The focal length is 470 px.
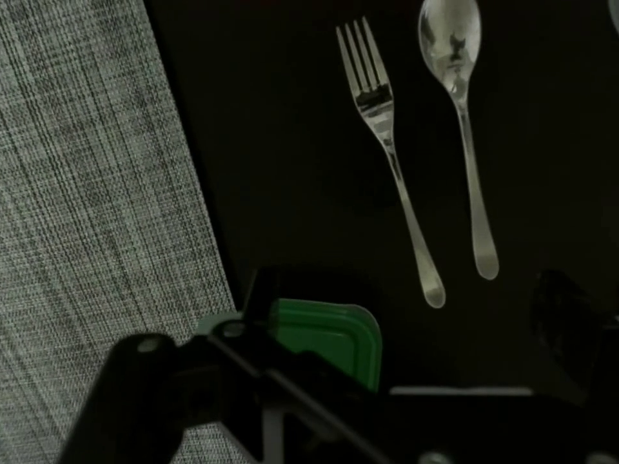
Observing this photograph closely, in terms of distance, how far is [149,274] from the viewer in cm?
31.7

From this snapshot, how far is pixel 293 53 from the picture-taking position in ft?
0.908

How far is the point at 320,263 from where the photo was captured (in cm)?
31.3

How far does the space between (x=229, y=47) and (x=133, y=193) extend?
0.109m

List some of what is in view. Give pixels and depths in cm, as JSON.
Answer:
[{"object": "fork", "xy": [404, 196], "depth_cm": 29.0}, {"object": "spoon", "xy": [467, 138], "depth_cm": 27.6}]

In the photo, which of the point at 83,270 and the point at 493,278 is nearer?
the point at 493,278

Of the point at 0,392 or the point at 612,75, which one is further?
the point at 0,392

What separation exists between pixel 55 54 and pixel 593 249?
1.126ft

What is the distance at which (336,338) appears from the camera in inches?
11.29

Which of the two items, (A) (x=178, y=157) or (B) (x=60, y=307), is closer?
(A) (x=178, y=157)

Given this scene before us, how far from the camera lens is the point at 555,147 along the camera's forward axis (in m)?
0.274

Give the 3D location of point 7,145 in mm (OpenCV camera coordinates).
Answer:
(-189, -54, 298)

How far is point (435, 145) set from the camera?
28.2 cm

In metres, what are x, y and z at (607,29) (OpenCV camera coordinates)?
(0.161, -0.109, 0.254)

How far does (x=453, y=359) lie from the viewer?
1.050ft

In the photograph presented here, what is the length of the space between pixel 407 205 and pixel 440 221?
0.076 ft

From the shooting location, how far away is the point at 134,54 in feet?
0.922

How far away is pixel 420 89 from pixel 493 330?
0.163 m
